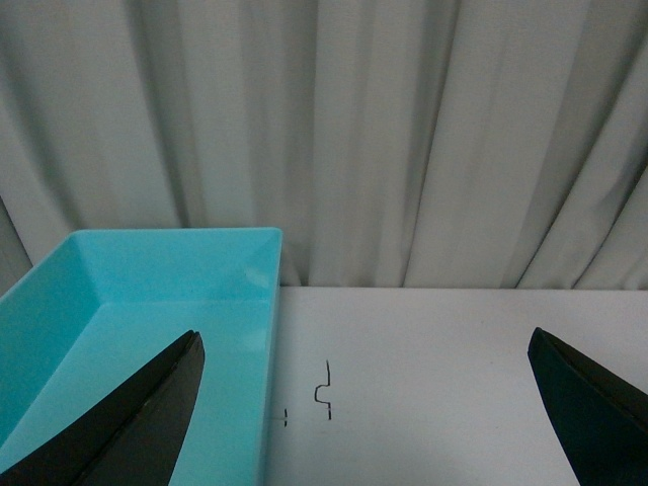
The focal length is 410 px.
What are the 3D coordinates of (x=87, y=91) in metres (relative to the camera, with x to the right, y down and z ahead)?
(-0.235, -0.156, 0.398)

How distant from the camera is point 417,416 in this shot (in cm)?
38.5

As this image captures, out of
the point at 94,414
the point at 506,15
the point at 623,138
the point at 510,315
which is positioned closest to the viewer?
the point at 94,414

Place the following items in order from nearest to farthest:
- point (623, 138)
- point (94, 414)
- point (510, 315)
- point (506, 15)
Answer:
1. point (94, 414)
2. point (506, 15)
3. point (623, 138)
4. point (510, 315)

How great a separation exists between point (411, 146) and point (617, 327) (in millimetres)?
341

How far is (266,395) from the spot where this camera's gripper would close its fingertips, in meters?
0.232

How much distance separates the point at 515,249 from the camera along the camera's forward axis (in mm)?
517

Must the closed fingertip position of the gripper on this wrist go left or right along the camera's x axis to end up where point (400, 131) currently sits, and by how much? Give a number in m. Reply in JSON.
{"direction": "right", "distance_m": 0.072}

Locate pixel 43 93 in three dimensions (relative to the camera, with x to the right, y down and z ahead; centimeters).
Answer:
(-28.7, -15.9, 41.0)

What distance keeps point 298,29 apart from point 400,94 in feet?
0.381

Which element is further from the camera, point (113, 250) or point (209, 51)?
point (113, 250)

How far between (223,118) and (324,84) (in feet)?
0.357

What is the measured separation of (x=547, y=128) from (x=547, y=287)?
0.783 ft

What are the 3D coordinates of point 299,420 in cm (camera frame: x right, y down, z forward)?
(-2.3, 16.1, 37.7)

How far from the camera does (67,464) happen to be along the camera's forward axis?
0.060 m

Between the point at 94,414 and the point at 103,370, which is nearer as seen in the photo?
the point at 94,414

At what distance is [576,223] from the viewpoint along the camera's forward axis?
480 millimetres

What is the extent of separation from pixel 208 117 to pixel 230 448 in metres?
0.315

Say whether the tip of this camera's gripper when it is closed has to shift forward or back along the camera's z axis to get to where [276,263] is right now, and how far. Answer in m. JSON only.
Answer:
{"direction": "forward", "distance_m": 0.329}

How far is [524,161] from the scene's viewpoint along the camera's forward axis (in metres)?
0.434

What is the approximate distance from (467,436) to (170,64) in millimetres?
456

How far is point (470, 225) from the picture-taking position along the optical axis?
48.5 centimetres

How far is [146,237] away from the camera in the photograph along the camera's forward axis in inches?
18.21

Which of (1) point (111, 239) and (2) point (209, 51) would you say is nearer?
(2) point (209, 51)

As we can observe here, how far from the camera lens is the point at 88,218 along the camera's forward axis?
0.495 metres

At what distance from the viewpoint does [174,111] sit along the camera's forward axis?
0.427 metres

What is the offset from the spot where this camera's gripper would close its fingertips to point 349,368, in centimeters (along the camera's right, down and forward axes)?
(1.9, 10.6, 33.1)
